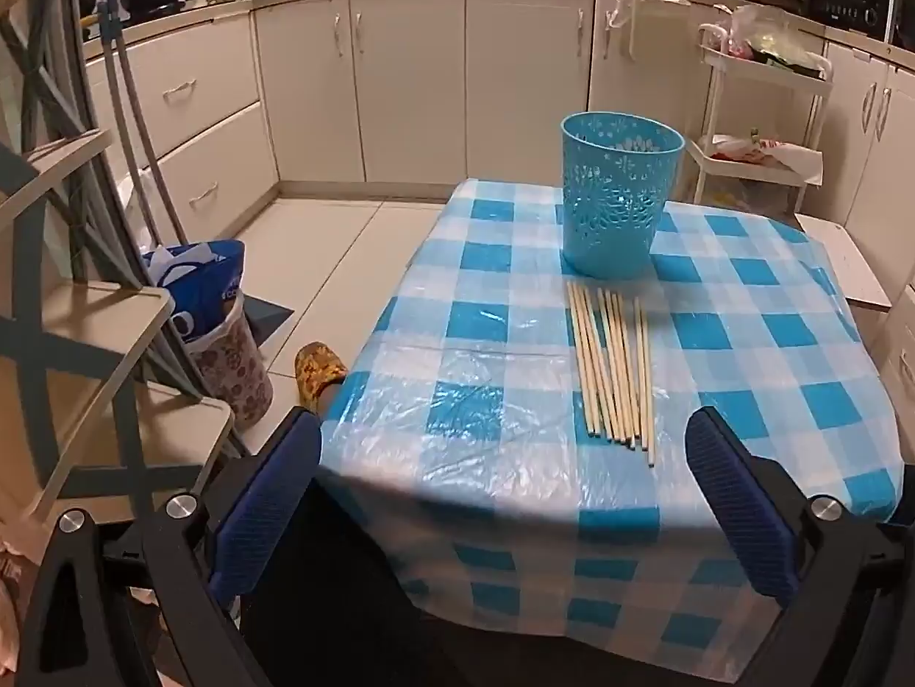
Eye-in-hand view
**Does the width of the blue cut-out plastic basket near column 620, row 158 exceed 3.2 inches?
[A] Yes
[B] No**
[A]

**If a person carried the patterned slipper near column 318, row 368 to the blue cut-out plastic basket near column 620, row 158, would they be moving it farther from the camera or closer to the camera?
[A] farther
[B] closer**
[B]

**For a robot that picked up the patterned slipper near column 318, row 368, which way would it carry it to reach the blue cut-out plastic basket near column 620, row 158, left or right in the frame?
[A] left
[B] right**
[B]

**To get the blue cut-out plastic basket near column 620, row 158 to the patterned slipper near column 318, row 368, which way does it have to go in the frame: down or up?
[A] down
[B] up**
[A]

